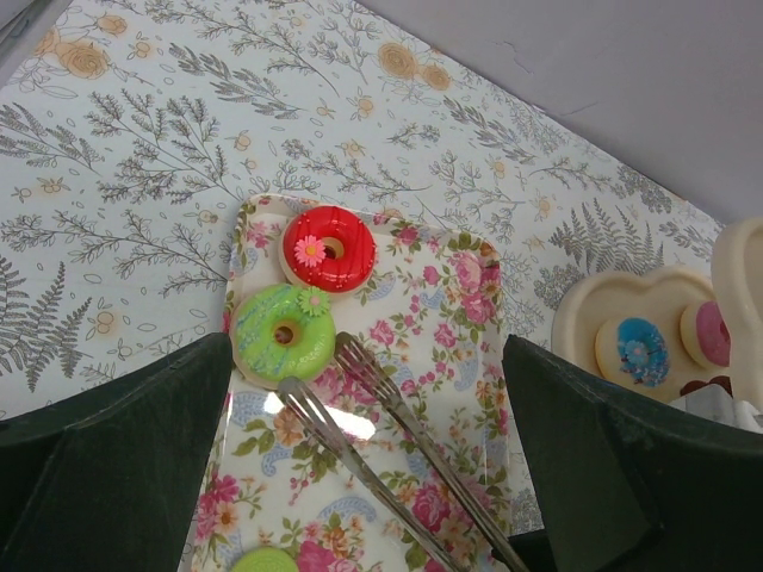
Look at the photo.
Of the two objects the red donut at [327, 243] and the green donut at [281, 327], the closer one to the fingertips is the green donut.
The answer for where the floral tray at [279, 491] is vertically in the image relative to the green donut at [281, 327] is down.
